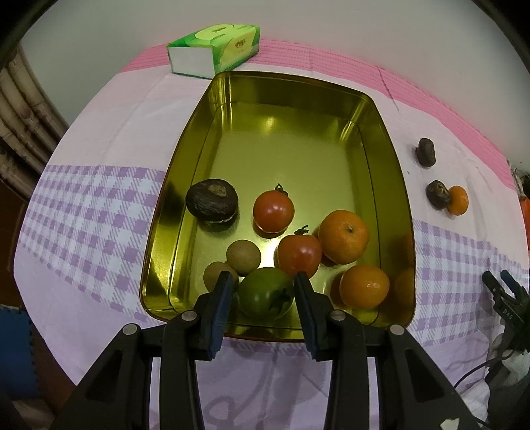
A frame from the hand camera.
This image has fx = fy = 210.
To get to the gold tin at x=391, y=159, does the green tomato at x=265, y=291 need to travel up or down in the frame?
Up
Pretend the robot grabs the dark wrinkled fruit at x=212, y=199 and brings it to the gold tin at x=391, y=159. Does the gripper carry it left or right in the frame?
Right
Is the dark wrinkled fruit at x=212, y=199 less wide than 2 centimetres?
No
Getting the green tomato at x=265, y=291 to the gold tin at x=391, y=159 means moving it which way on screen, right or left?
Right
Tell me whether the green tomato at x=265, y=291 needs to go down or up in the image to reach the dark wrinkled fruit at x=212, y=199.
Up
